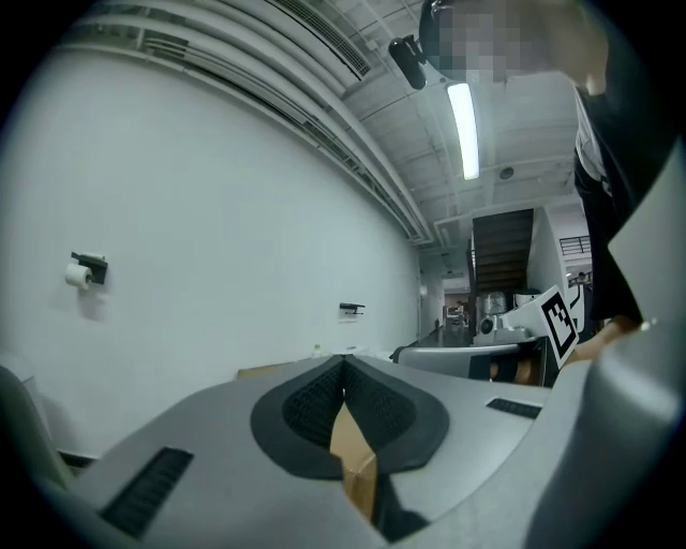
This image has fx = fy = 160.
distance to the surface at 433,337 minus distance to the surface at 409,325: 0.62 metres
camera range to the surface at 228,262: 0.79 metres
farther item, the surface at 345,325 vs the surface at 374,211: the surface at 374,211
closer to camera (the surface at 441,270 vs the surface at 287,287): the surface at 287,287
d(the surface at 374,211, the surface at 228,262): 1.96 metres
Euclidean distance the surface at 409,325 to the surface at 433,337: 1.27 metres
